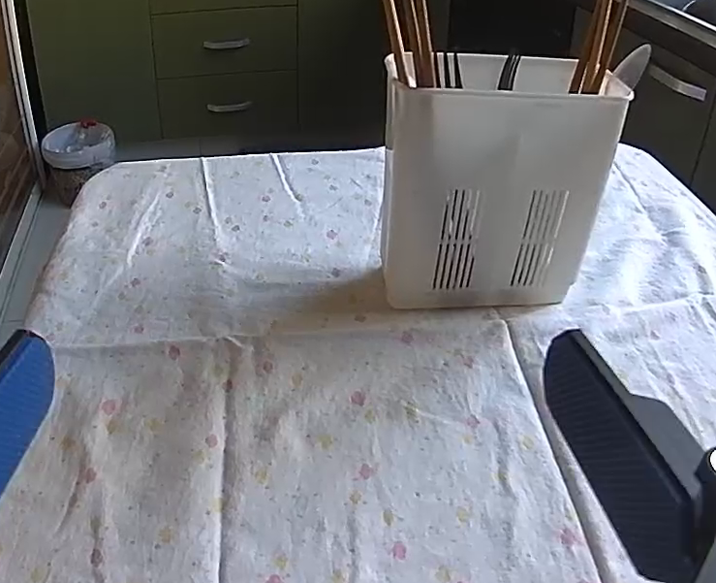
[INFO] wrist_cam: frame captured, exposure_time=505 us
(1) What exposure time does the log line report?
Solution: The log line reports an exposure time of 505 us.
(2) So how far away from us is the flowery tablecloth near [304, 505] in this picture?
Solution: About 288 millimetres.
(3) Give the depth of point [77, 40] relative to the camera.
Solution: About 1613 millimetres.
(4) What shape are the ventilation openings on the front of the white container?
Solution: Narrow vertical slots
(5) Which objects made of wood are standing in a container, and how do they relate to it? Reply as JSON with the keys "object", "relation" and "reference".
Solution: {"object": "wooden chopsticks", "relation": "in", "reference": "white plastic holder"}
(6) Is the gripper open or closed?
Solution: The gripper is open.
